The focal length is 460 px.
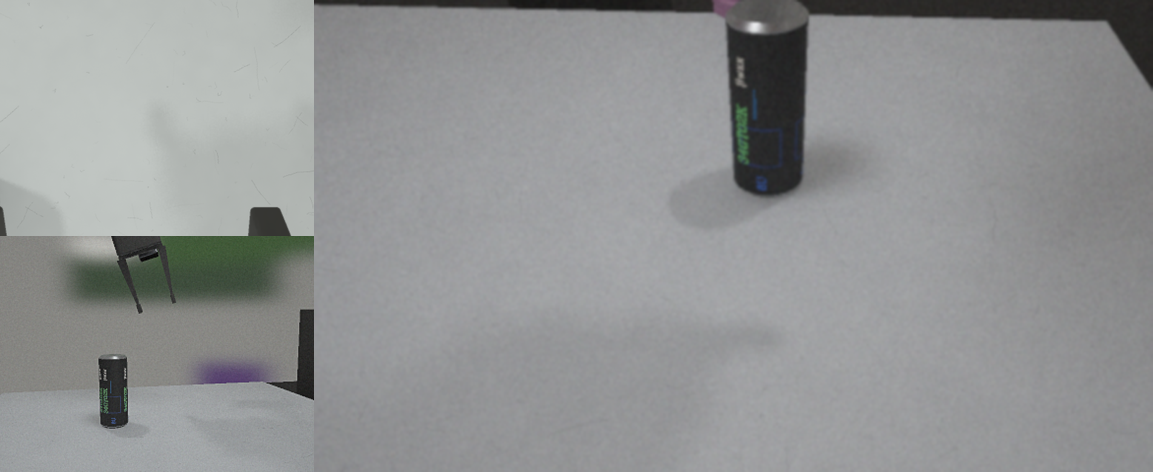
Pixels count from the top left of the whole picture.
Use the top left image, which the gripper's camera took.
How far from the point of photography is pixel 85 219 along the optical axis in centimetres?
35.8

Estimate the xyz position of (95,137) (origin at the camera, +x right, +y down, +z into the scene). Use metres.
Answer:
(-0.047, 0.015, 0.347)

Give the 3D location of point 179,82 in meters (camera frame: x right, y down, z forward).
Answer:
(0.018, -0.028, 0.355)

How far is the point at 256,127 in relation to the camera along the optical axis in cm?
38.0

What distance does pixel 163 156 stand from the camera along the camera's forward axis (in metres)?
0.364

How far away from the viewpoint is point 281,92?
0.380m

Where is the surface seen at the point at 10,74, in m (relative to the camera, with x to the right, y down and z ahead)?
(-0.103, -0.031, 0.323)

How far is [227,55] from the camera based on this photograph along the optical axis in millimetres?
361

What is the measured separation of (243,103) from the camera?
0.373 metres

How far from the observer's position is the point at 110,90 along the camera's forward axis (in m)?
0.343

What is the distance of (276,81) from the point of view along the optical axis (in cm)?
37.7

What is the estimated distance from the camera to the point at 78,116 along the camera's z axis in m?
0.341
